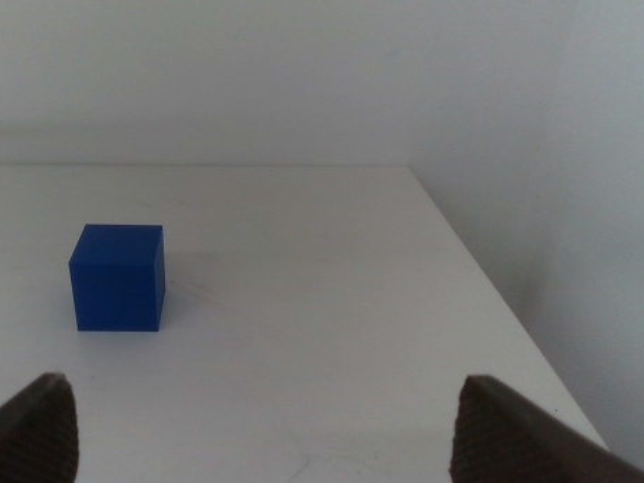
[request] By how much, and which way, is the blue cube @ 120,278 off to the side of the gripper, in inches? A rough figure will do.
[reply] left by 3
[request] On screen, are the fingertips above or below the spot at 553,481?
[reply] above
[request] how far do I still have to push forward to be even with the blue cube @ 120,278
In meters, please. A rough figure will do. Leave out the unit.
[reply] 0.25
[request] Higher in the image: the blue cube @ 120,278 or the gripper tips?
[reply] the blue cube @ 120,278
